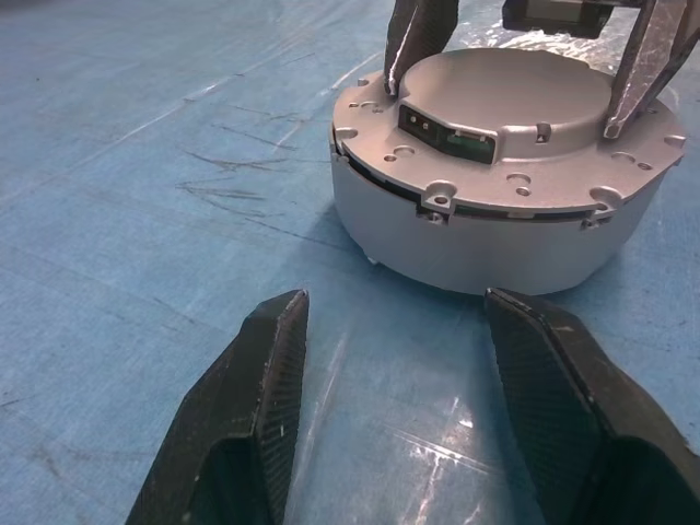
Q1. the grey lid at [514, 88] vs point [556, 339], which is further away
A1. the grey lid at [514, 88]

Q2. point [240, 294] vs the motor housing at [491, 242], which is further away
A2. point [240, 294]

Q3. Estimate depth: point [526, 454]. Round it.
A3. approximately 9 centimeters

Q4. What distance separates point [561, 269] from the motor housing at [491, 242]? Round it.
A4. approximately 2 centimeters

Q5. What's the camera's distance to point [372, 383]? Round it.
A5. approximately 11 centimeters

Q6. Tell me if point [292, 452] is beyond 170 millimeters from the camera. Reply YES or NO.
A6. NO

